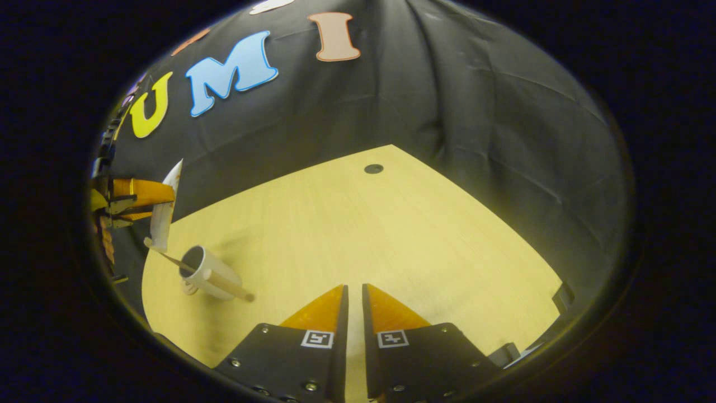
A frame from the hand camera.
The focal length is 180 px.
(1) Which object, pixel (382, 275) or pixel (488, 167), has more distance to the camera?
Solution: pixel (488, 167)
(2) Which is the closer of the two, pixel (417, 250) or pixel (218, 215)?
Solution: pixel (417, 250)
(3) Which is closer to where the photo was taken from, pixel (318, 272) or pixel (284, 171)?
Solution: pixel (318, 272)
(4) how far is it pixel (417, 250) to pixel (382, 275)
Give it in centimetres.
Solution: 7.4
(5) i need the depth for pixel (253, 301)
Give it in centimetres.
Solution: 22.5
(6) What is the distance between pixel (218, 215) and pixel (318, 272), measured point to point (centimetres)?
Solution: 42.6
